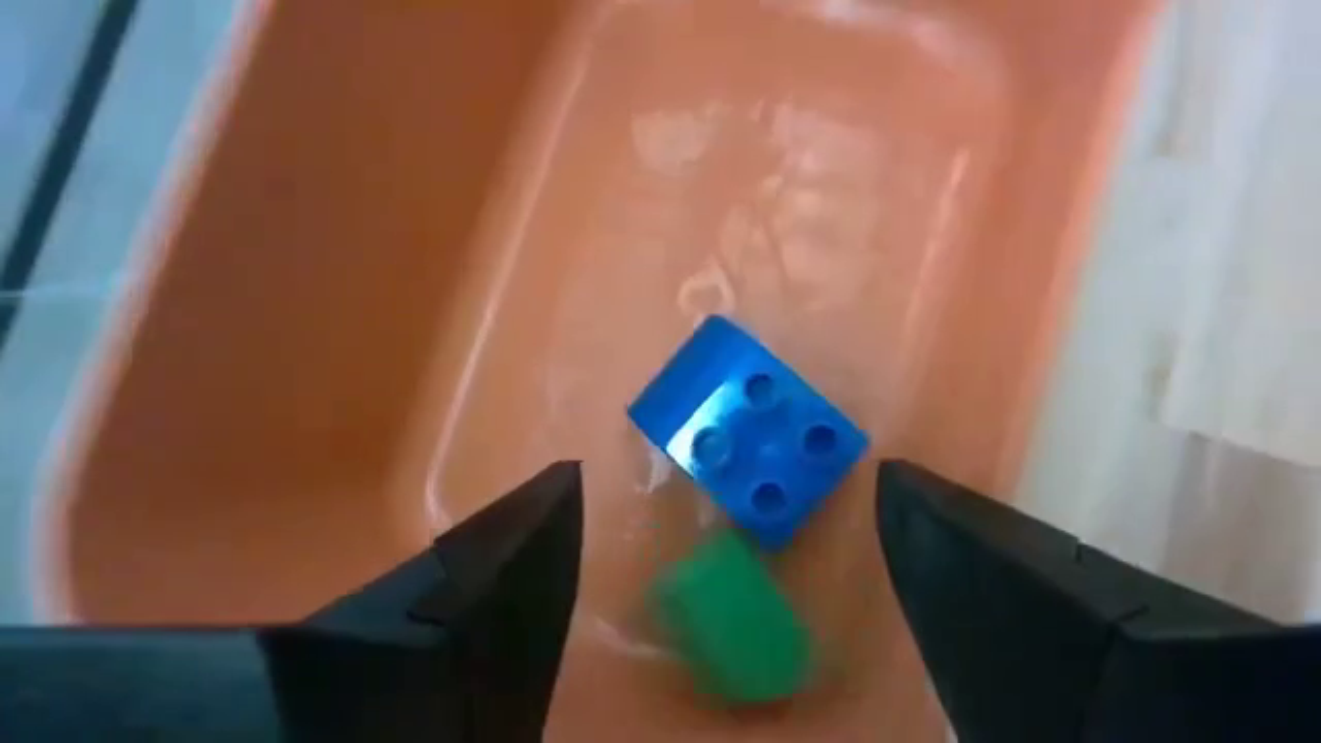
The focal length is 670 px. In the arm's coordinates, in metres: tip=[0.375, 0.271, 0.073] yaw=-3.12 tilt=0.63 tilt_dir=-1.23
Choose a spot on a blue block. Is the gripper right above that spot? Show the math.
Blue block: at (748, 430)
Going straight down, the gripper lands at: (749, 504)
Gap right in the picture ≈ 0.000 m
Gap up in the picture ≈ 0.015 m
Picture right, in the arm's axes = (cos(yaw), sin(yaw)) = (cos(-3.12), sin(-3.12)) = (-1.000, -0.022)
Picture up, in the arm's axes = (-sin(yaw), cos(yaw)) = (0.022, -1.000)
Move = gap right · picture right + gap up · picture up = 0.000 · (-1.000, -0.022) + 0.015 · (0.022, -1.000) = (0.000, -0.015) m
New position = tip + move = (0.375, 0.271) + (0.000, -0.015) = (0.375, 0.256) m
Length of the move = √(0.000² + (-0.015)²) = 0.015 m
Lined up (within 0.02 m)? 0.015 < 0.02, so yes
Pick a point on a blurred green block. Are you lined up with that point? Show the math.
Blurred green block: at (735, 618)
Going straight down, the gripper lands at: (749, 504)
Gap right in the picture ≈ -0.003 m
Gap up in the picture ≈ -0.022 m
Picture right, in the arm's axes = (cos(yaw), sin(yaw)) = (cos(-3.12), sin(-3.12)) = (-1.000, -0.022)
Picture up, in the arm's axes = (-sin(yaw), cos(yaw)) = (0.022, -1.000)
Move = gap right · picture right + gap up · picture up = -0.003 · (-1.000, -0.022) + (-0.022) · (0.022, -1.000) = (0.003, 0.022) m
New position = tip + move = (0.375, 0.271) + (0.003, 0.022) = (0.378, 0.293) m
Length of the move = √(0.003² + 0.022²) = 0.022 m
Lined up (within 0.02 m)? 0.022 ≥ 0.02, so no
